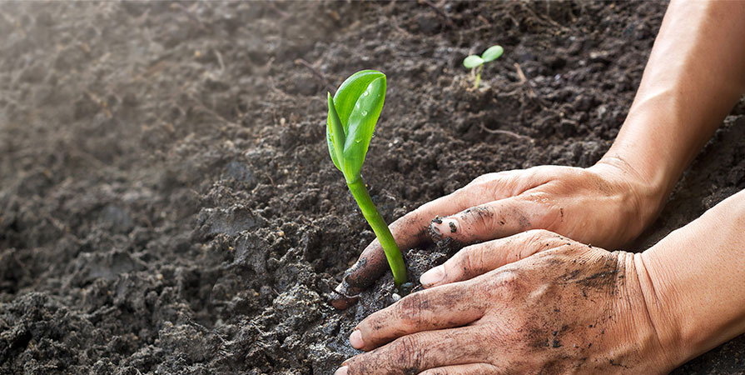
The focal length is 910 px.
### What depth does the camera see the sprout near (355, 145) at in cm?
Depth: 46.9 centimetres.

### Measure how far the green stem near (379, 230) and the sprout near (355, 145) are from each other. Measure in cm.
5.7 centimetres

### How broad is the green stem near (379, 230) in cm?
I'd put it at 0.8 centimetres.

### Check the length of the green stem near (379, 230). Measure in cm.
6.2 centimetres end to end.

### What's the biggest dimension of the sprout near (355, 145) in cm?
That's around 11.0 centimetres.

